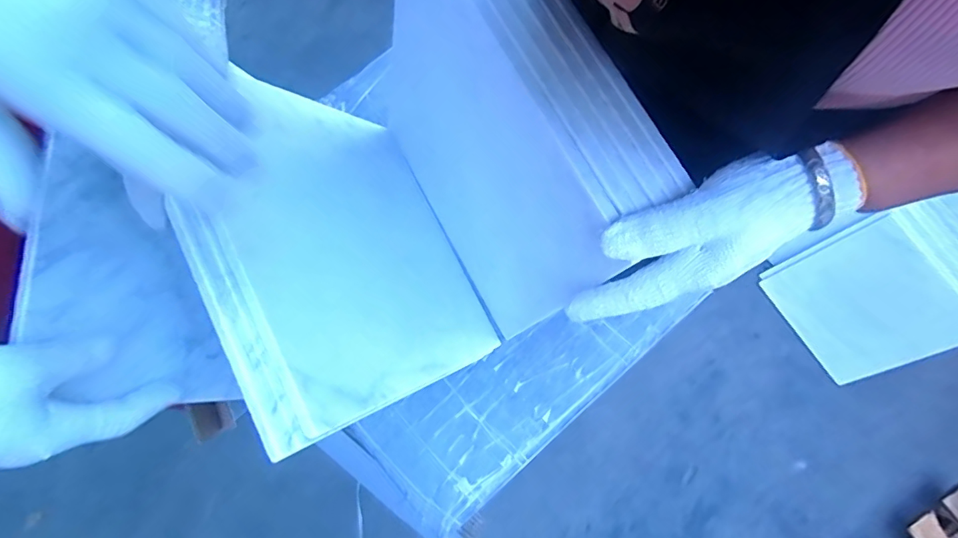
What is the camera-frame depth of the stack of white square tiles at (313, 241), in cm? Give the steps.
Edges: (229, 64), (399, 400)
True size across the line of sight: about 34.8 cm
Apparent size = sqrt((399 - 229)^2 + (400 - 64)^2) = 377 px
Focal length: about 490 px
Distance = focal length * true size / apparent size = 490 * 34.8 / 377 = 45.2 cm
